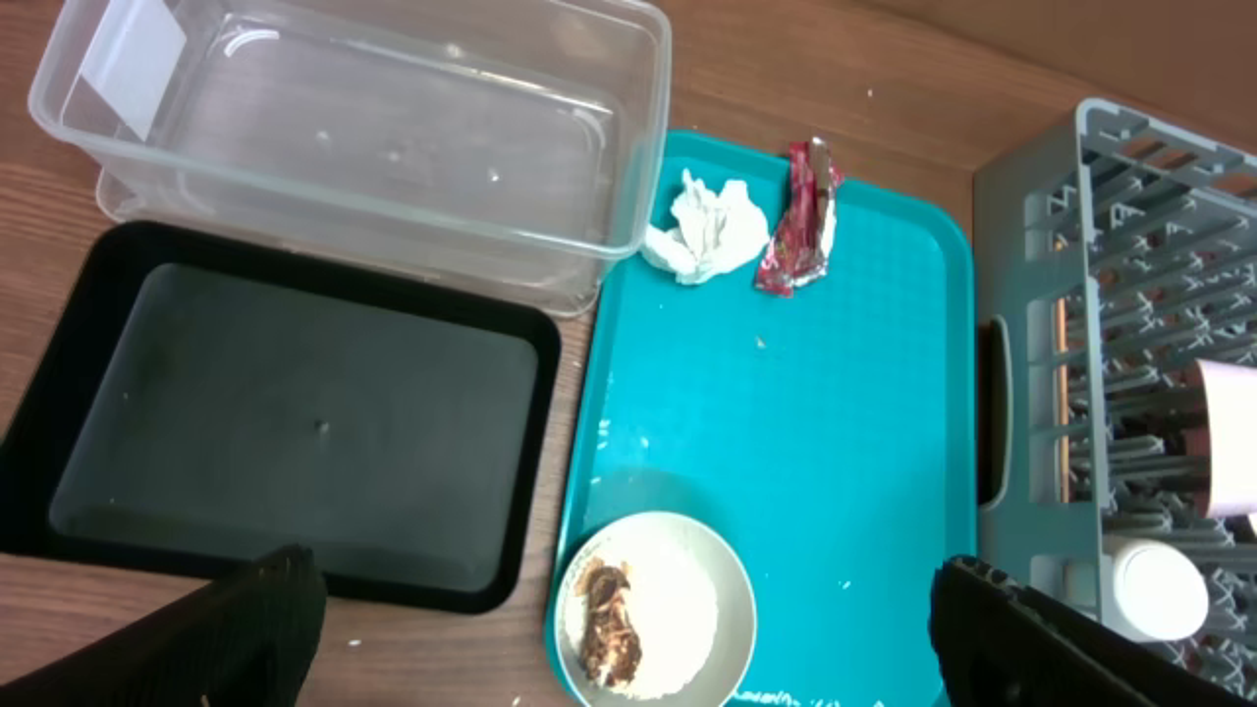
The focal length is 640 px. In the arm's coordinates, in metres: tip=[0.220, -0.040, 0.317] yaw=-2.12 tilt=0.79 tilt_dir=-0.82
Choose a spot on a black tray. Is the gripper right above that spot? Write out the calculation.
Black tray: pixel (285, 399)
Going straight down, the gripper lands at: (491, 555)
Gap right in the image ≈ -0.131 m
Gap up in the image ≈ 0.090 m
Image right, in the arm's axes = (cos(yaw), sin(yaw)) = (cos(-2.12), sin(-2.12)) = (-0.522, -0.853)
Image up, in the arm's axes = (-sin(yaw), cos(yaw)) = (0.853, -0.522)
Move = gap right × image right + gap up × image up = -0.131 × (-0.522, -0.853) + 0.090 × (0.853, -0.522) = (0.145, 0.065) m
Goal = tip + move = (0.220, -0.040) + (0.145, 0.065) = (0.365, 0.025) m
Distance to move = √(0.145² + 0.065²) = 0.159 m
Lined up (within 0.02 m)? 0.159 ≥ 0.02, so no
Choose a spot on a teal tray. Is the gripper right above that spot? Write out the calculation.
Teal tray: pixel (774, 423)
Going straight down, the gripper lands at: (491, 555)
Gap right in the image ≈ 0.196 m
Gap up in the image ≈ 0.094 m
Image right, in the arm's axes = (cos(yaw), sin(yaw)) = (cos(-2.12), sin(-2.12)) = (-0.522, -0.853)
Image up, in the arm's axes = (-sin(yaw), cos(yaw)) = (0.853, -0.522)
Move = gap right × image right + gap up × image up = 0.196 × (-0.522, -0.853) + 0.094 × (0.853, -0.522) = (-0.022, -0.216) m
Goal = tip + move = (0.220, -0.040) + (-0.022, -0.216) = (0.198, -0.256) m
Distance to move = √((-0.022)² + (-0.216)²) = 0.217 m
Lined up (within 0.02 m)? 0.217 ≥ 0.02, so no
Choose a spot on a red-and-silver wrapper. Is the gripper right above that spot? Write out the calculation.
Red-and-silver wrapper: pixel (792, 266)
Going straight down, the gripper lands at: (491, 555)
Gap right in the image ≈ 0.206 m
Gap up in the image ≈ 0.210 m
Image right, in the arm's axes = (cos(yaw), sin(yaw)) = (cos(-2.12), sin(-2.12)) = (-0.522, -0.853)
Image up, in the arm's axes = (-sin(yaw), cos(yaw)) = (0.853, -0.522)
Move = gap right × image right + gap up × image up = 0.206 × (-0.522, -0.853) + 0.210 × (0.853, -0.522) = (0.072, -0.285) m
Goal = tip + move = (0.220, -0.040) + (0.072, -0.285) = (0.292, -0.325) m
Distance to move = √(0.072² + (-0.285)²) = 0.294 m
Lined up (within 0.02 m)? 0.294 ≥ 0.02, so no
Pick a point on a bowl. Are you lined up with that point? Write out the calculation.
Bowl: pixel (656, 527)
Going straight down, the gripper lands at: (491, 555)
Gap right in the image ≈ 0.103 m
Gap up in the image ≈ 0.018 m
Image right, in the arm's axes = (cos(yaw), sin(yaw)) = (cos(-2.12), sin(-2.12)) = (-0.522, -0.853)
Image up, in the arm's axes = (-sin(yaw), cos(yaw)) = (0.853, -0.522)
Move = gap right × image right + gap up × image up = 0.103 × (-0.522, -0.853) + 0.018 × (0.853, -0.522) = (-0.038, -0.097) m
Goal = tip + move = (0.220, -0.040) + (-0.038, -0.097) = (0.182, -0.137) m
Distance to move = √((-0.038)² + (-0.097)²) = 0.104 m
Lined up (within 0.02 m)? 0.104 ≥ 0.02, so no
